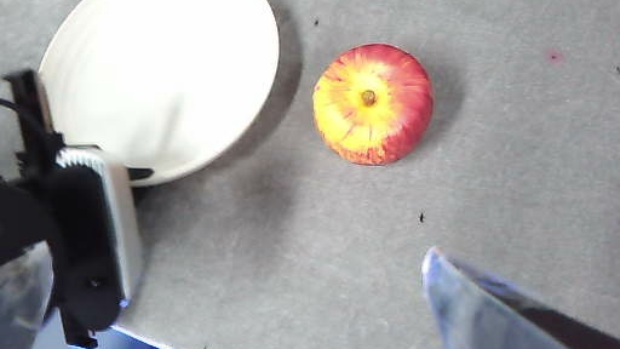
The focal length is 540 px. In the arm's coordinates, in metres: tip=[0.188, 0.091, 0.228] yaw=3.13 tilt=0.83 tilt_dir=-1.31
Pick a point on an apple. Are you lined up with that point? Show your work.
Apple: at (373, 102)
Spot straight below the gripper: (340, 345)
Gap right in the picture ≈ 0.034 m
Gap up in the picture ≈ 0.126 m
Picture right, in the arm's axes = (cos(yaw), sin(yaw)) = (cos(3.13), sin(3.13)) = (-1.000, 0.012)
Picture up, in the arm's axes = (-sin(yaw), cos(yaw)) = (-0.012, -1.000)
Move = gap right * picture right + gap up * picture up = 0.034 * (-1.000, 0.012) + 0.126 * (-0.012, -1.000) = (-0.036, -0.126) m
Goal = tip + move = (0.188, 0.091) + (-0.036, -0.126) = (0.152, -0.035) m
Length of the move = sqrt((-0.036)^2 + (-0.126)^2) = 0.131 m
Lined up (within 0.02 m)? 0.131 >= 0.02, so no
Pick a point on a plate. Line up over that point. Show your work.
Plate: at (158, 68)
Spot straight below the gripper: (340, 345)
Gap right in the picture ≈ -0.132 m
Gap up in the picture ≈ 0.213 m
Picture right, in the arm's axes = (cos(yaw), sin(yaw)) = (cos(3.13), sin(3.13)) = (-1.000, 0.012)
Picture up, in the arm's axes = (-sin(yaw), cos(yaw)) = (-0.012, -1.000)
Move = gap right * picture right + gap up * picture up = -0.132 * (-1.000, 0.012) + 0.213 * (-0.012, -1.000) = (0.129, -0.215) m
Goal = tip + move = (0.188, 0.091) + (0.129, -0.215) = (0.317, -0.124) m
Length of the move = sqrt(0.129^2 + (-0.215)^2) = 0.251 m
Lined up before the move (within 0.02 m)? 0.251 >= 0.02, so no
